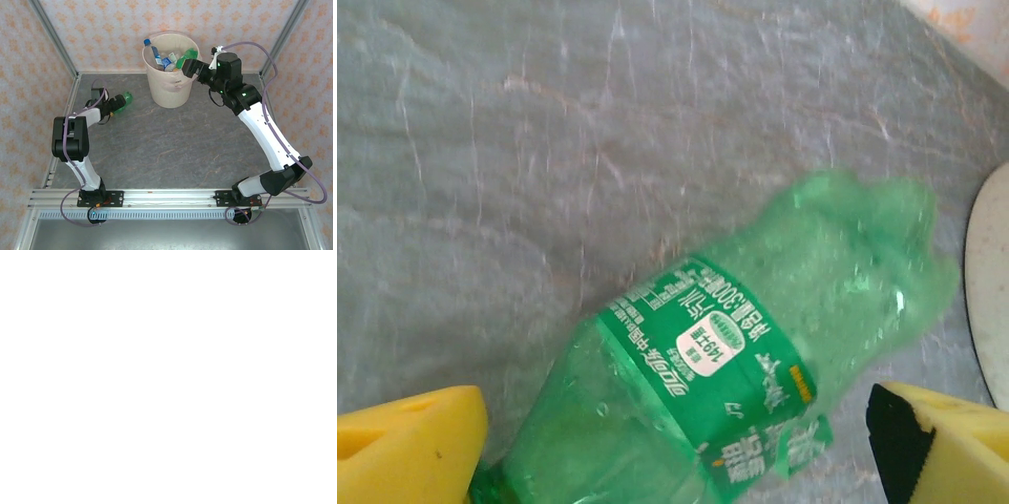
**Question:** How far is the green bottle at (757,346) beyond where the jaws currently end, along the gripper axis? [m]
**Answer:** 0.006 m

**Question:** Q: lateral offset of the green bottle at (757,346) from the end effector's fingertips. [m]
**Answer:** 0.019 m to the right

